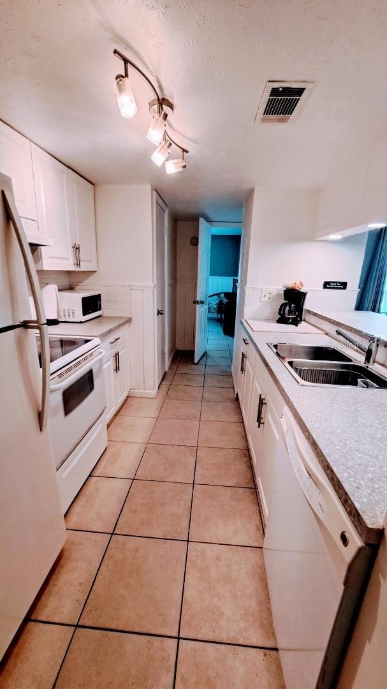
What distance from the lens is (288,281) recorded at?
105 inches

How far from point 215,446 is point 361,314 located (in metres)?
1.69

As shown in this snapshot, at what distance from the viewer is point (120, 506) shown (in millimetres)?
1643

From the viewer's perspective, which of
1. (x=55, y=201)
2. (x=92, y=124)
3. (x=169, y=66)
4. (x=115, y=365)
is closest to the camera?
(x=169, y=66)

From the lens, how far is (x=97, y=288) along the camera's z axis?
2.83 metres

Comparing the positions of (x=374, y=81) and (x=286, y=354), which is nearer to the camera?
(x=374, y=81)

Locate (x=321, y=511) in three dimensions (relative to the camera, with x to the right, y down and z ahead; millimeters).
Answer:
(316, 413, 658)

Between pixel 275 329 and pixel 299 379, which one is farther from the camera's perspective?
pixel 275 329

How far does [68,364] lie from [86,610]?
1.12 meters

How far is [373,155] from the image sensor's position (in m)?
1.62

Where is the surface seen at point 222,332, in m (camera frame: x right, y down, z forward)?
(0.69, -0.28, 6.24)

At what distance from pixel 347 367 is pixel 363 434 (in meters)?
0.78

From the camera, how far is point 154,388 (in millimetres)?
3012

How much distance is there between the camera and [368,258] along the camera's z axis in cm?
418

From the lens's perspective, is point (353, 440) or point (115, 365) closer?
point (353, 440)

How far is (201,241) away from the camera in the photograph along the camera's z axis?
3.50 m

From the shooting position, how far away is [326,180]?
223 cm

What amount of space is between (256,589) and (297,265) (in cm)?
248

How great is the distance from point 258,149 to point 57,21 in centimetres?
123

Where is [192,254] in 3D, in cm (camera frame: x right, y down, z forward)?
(-2, -148, 442)

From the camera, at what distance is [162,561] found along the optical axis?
1.33 metres

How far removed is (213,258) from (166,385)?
197 inches

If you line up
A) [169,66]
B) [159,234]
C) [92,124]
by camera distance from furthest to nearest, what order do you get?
[159,234], [92,124], [169,66]
